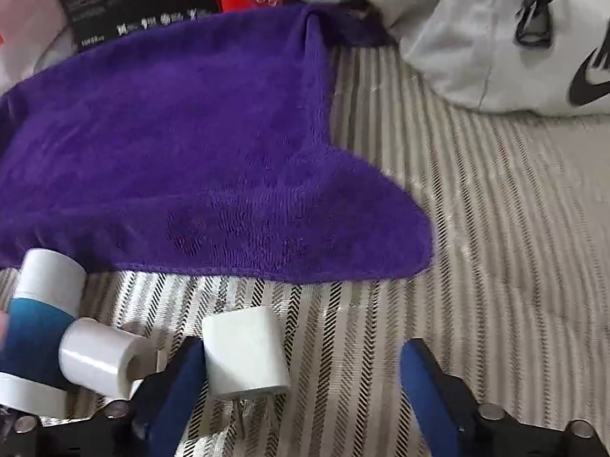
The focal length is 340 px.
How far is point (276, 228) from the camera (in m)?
0.121
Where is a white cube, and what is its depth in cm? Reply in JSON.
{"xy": [241, 341], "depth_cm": 10.9}
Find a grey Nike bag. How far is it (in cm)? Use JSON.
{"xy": [510, 13], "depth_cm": 12.4}
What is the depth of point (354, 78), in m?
0.218
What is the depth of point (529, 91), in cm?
15.9
